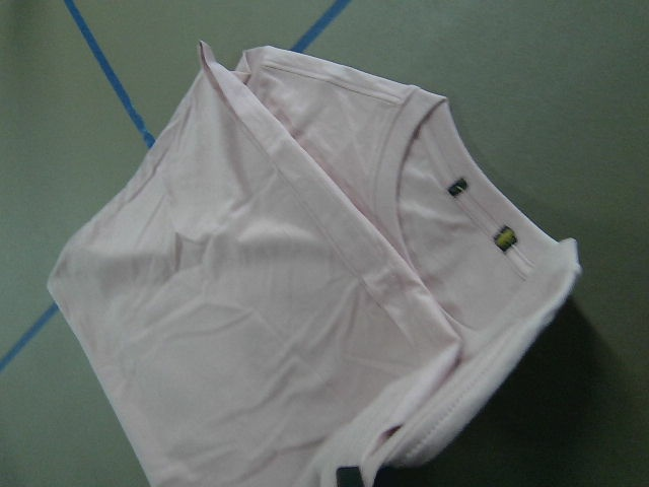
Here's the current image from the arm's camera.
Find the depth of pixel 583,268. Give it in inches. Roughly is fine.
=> 11 in
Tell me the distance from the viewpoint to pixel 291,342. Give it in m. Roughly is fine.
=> 0.35 m
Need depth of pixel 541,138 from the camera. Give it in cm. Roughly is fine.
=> 29 cm
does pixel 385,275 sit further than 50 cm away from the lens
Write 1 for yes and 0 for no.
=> 0
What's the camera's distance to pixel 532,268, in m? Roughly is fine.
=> 0.28 m
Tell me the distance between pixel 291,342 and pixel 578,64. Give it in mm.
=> 264 mm
